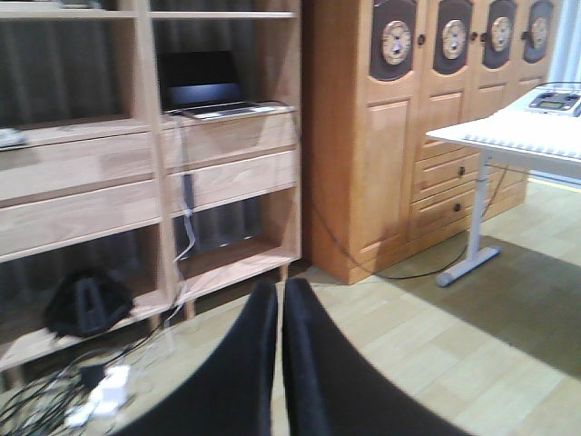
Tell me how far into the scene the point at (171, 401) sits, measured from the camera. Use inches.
Approximately 2.7 in
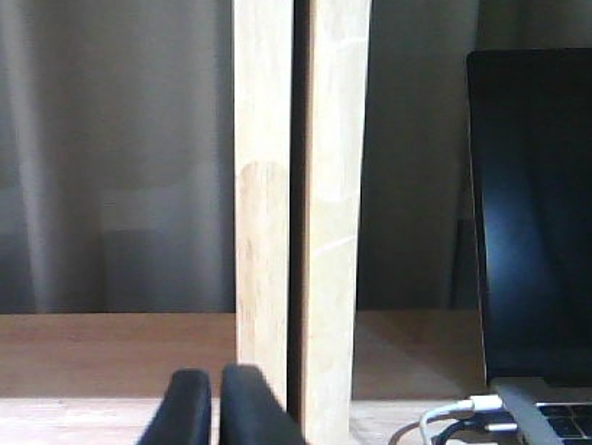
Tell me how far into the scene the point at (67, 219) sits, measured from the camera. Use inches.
Approximately 24.0 in
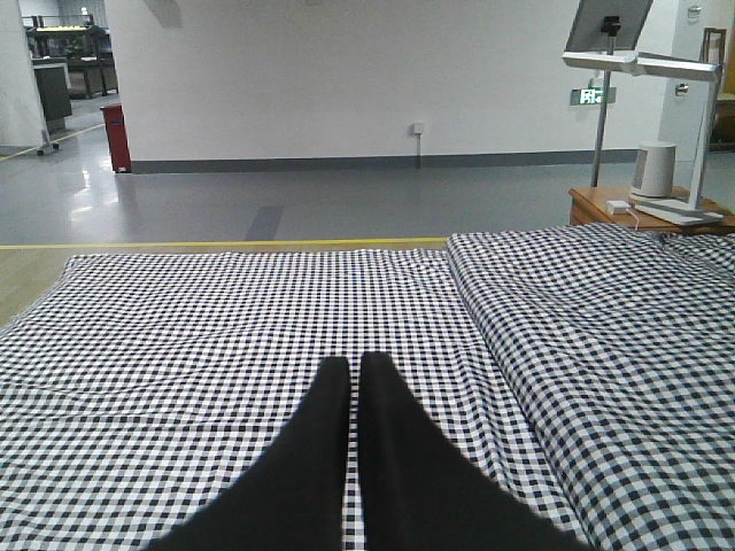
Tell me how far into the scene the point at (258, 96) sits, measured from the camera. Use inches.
Approximately 175.3 in
